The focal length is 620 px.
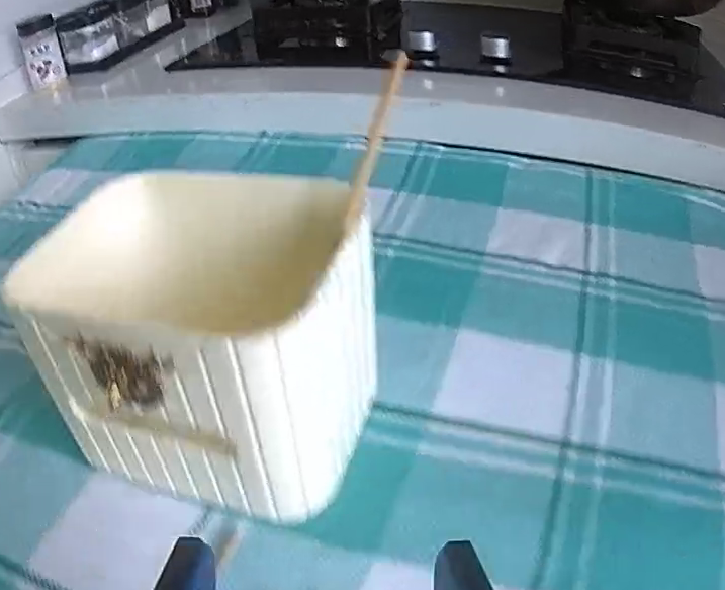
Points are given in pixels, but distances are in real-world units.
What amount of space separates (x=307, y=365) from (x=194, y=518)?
0.401 feet

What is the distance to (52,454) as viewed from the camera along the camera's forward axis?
339 millimetres

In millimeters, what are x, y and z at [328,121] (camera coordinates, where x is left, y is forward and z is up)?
(35, 648, 186)

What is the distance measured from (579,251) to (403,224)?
0.483 feet

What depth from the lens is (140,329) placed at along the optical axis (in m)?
0.234

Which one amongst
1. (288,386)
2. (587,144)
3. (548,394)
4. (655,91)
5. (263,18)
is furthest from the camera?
(263,18)

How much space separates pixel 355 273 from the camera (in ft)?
0.949

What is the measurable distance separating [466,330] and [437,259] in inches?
3.27

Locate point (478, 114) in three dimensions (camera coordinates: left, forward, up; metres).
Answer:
(-0.116, 0.599, 0.182)

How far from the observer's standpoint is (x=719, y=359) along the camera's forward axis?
1.244 ft

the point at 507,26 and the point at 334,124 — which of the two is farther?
the point at 507,26

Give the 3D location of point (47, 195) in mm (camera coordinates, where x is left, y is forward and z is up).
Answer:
(347, 627, 121)

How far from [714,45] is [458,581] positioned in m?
1.122

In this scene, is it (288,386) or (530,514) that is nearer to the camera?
(288,386)

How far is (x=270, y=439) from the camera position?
0.848ft

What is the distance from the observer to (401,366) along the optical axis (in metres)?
0.388

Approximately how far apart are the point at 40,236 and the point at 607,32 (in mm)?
709

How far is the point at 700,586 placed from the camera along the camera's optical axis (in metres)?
0.253

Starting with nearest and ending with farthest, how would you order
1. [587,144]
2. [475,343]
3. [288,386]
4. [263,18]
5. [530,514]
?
1. [288,386]
2. [530,514]
3. [475,343]
4. [587,144]
5. [263,18]

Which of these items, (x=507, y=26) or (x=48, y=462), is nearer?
(x=48, y=462)

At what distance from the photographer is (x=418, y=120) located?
622 millimetres

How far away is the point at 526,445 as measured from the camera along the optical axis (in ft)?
1.093

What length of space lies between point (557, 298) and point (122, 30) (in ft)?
2.583
